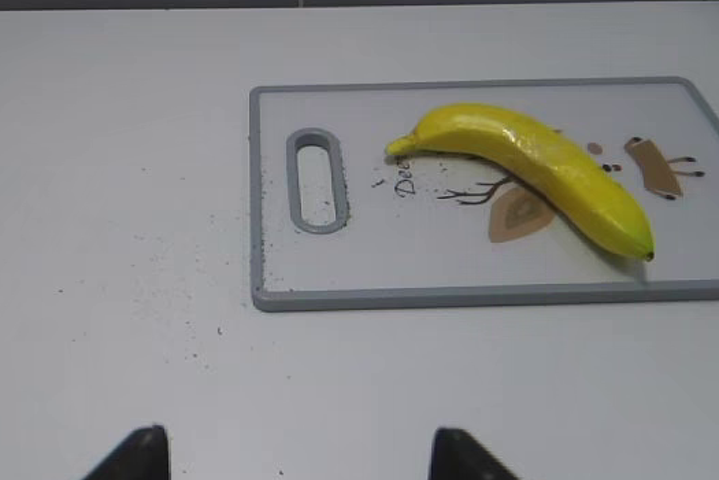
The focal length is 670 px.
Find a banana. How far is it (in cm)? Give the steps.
Position in the image: (538, 162)
Endpoints: (419, 121), (647, 218)
Apparent size = √((647 - 419)² + (218 - 121)²) = 248 px
Real size ≈ 16.2 cm
Distance = focal length × real size / apparent size = 670 × 16.2 / 248 = 43.8 cm
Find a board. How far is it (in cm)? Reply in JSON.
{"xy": [434, 298], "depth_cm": 41.4}
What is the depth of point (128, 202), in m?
0.481
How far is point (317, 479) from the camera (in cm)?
34.7
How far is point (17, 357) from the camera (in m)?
0.401
